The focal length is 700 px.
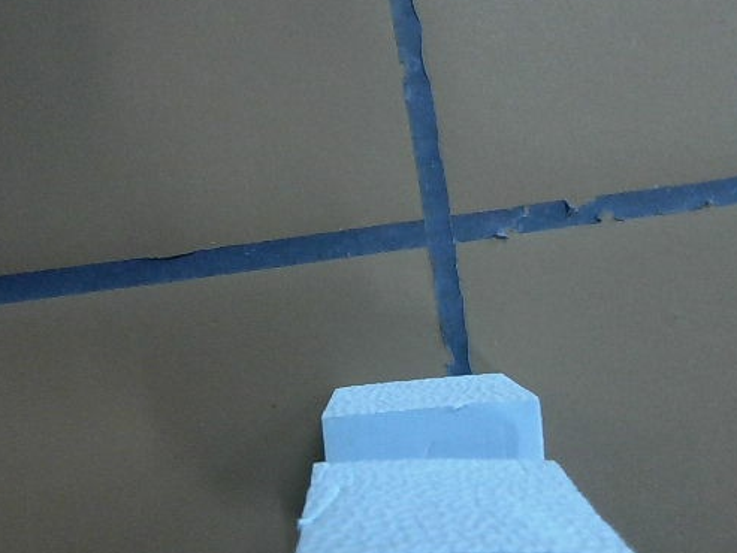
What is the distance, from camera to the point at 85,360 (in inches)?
9.64

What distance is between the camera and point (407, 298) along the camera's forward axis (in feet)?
0.803

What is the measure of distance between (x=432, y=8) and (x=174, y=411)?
0.553 ft

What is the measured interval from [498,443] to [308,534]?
0.227 feet

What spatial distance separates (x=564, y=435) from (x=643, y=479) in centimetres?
3.2

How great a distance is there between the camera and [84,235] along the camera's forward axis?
0.245 m

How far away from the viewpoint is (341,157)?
0.805ft

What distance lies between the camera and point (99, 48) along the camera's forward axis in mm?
246

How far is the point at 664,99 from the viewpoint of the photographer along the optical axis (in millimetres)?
245

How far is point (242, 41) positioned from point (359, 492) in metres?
0.167

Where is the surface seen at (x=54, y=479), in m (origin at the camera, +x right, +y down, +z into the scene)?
(-0.107, 0.069, 0.244)

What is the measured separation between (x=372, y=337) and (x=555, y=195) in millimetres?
82

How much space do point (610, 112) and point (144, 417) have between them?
196 millimetres

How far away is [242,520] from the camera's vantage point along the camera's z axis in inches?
9.61

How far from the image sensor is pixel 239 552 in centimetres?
24.4

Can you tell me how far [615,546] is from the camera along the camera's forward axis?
123 millimetres

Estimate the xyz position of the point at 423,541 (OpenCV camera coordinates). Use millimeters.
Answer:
(10, 48, 126)

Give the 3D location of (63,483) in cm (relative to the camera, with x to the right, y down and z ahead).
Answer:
(-10.4, 7.1, 24.4)
